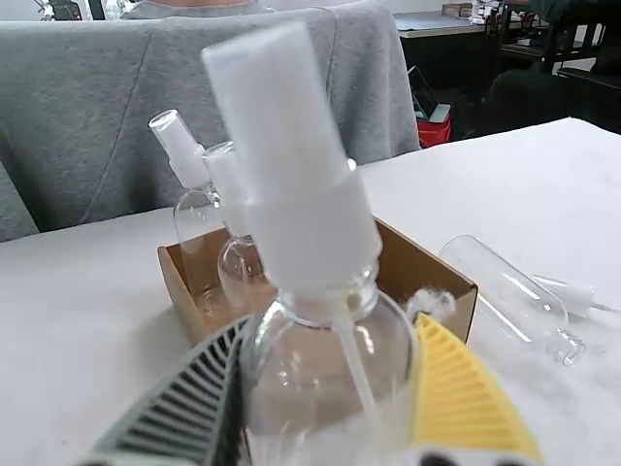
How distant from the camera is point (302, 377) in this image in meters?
0.092

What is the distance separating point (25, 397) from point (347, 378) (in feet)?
1.051

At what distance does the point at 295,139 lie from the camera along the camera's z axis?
72 millimetres

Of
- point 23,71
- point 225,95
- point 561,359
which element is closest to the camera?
point 225,95

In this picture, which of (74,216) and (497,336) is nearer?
(497,336)

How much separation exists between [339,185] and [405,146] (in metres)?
0.610

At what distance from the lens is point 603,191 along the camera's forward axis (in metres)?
0.522

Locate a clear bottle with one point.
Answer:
[320,373]

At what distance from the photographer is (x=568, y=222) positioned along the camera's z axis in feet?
1.522

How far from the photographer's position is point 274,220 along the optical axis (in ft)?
0.256

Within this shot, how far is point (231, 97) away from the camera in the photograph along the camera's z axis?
2.82 inches

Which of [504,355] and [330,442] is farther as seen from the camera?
[504,355]

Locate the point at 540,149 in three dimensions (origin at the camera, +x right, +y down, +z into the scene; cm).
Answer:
(32.7, -12.1, 63.5)

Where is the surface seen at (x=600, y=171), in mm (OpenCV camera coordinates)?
(372, -81, 571)

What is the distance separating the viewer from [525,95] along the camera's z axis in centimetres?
150.7

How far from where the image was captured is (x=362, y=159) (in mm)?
634

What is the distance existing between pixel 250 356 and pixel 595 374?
0.292 m

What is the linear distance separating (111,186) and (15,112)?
11.9 cm
